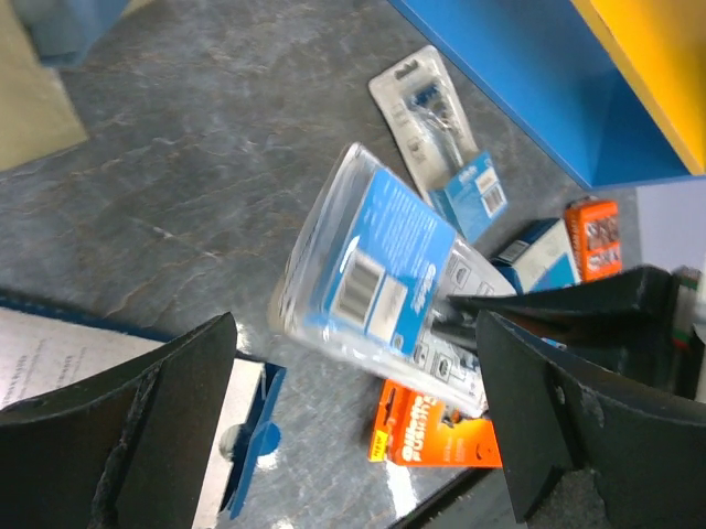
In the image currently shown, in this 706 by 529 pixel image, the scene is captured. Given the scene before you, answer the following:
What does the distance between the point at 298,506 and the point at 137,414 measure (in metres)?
0.324

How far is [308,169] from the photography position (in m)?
0.356

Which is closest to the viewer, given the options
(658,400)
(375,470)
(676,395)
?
(658,400)

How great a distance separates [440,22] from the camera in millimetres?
425

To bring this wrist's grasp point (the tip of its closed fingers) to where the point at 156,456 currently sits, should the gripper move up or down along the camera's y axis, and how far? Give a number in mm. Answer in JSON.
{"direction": "down", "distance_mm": 22}

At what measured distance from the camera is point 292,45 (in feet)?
1.130

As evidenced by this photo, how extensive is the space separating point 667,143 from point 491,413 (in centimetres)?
57.5

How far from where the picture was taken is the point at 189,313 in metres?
0.303

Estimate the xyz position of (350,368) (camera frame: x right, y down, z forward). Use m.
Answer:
(-0.008, 0.091, 0.384)

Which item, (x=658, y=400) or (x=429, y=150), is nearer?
(x=658, y=400)

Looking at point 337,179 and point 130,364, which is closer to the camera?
point 130,364

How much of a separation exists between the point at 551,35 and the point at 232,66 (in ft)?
1.400

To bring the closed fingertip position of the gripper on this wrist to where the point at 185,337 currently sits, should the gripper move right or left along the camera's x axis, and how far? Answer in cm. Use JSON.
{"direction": "left", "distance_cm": 4.5}

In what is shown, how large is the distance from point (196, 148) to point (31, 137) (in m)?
0.105

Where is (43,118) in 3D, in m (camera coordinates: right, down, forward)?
(-0.153, -0.071, 0.206)

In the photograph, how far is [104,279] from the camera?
0.893ft

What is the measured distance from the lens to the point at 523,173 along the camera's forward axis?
52.8cm

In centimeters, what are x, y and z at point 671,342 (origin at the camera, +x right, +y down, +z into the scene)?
(12.4, 3.0, 17.0)

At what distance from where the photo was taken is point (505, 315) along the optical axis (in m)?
0.238

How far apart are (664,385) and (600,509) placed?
11.9 cm

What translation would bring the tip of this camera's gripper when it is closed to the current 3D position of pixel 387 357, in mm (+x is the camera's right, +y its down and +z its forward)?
(17, 30, 82)

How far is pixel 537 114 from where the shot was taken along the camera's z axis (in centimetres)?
52.5

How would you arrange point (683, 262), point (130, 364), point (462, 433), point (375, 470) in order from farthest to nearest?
point (683, 262) → point (462, 433) → point (375, 470) → point (130, 364)

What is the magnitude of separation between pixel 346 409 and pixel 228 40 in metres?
0.313

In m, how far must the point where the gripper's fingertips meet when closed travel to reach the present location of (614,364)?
0.114

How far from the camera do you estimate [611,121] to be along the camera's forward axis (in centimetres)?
61.6

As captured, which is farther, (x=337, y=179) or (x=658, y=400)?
(x=337, y=179)
